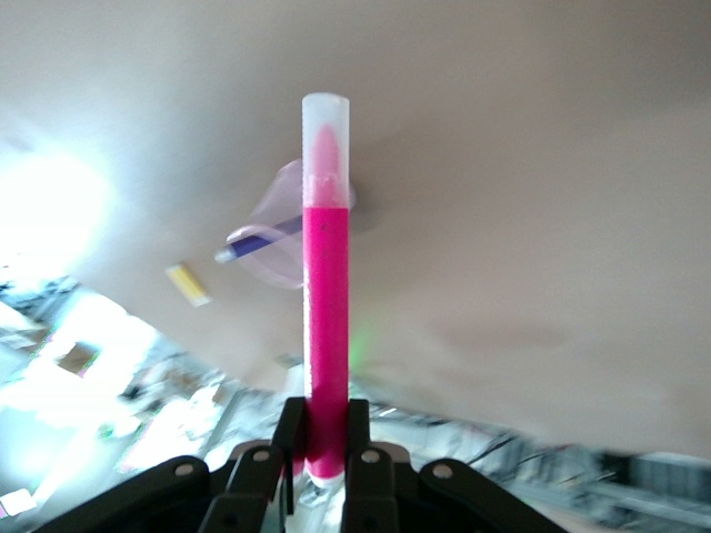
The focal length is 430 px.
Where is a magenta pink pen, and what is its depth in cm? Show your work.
Location: (324, 110)
Edge pixels: (325, 93), (325, 484)
Size in the image = 484 - 93 = 391 px
Actual size ≈ 12.9 cm
Distance = focal length * actual size / size in the image = 430 * 12.9 / 391 = 14.2 cm
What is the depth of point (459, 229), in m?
0.430
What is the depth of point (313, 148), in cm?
13.7
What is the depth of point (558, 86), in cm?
28.0
